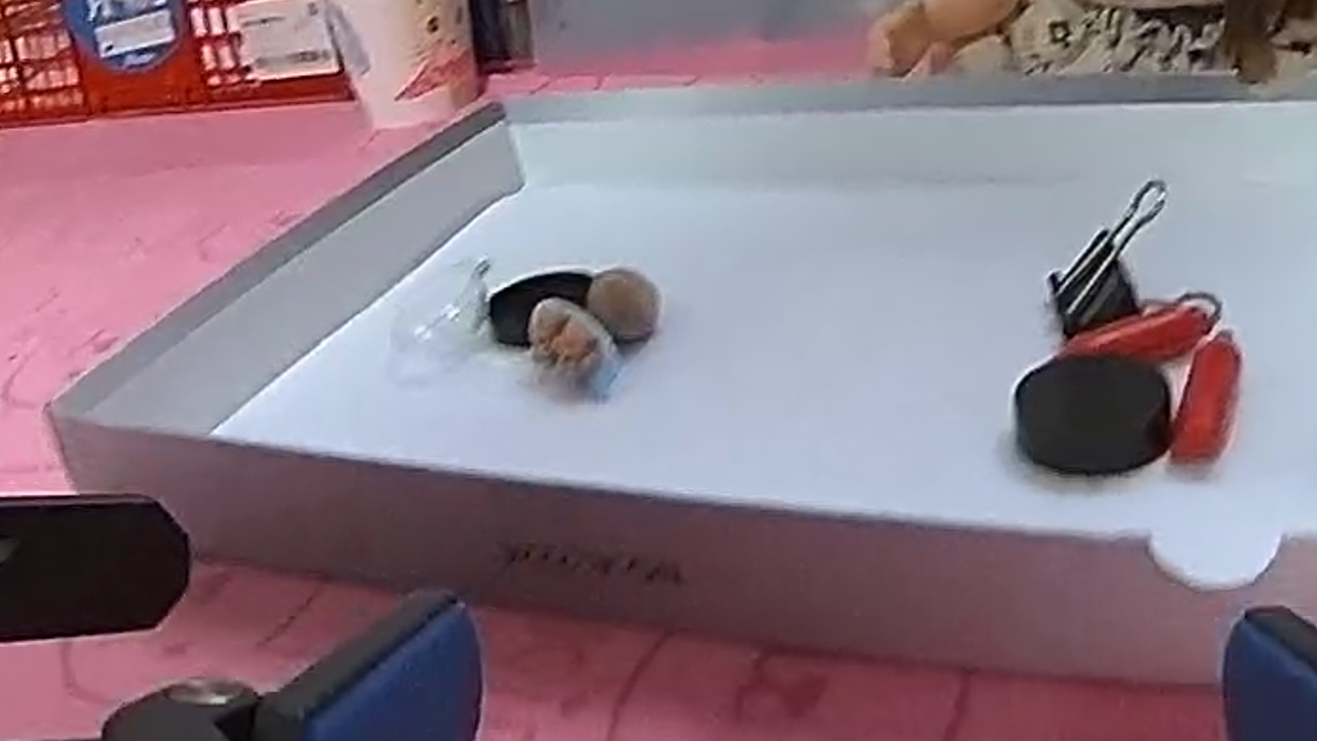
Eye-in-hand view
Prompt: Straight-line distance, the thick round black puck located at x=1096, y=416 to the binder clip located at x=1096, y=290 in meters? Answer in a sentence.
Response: The segment joining the thick round black puck located at x=1096, y=416 and the binder clip located at x=1096, y=290 has a length of 0.054 m.

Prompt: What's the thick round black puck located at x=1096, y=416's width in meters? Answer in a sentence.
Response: The estimated width of the thick round black puck located at x=1096, y=416 is 0.032 m.

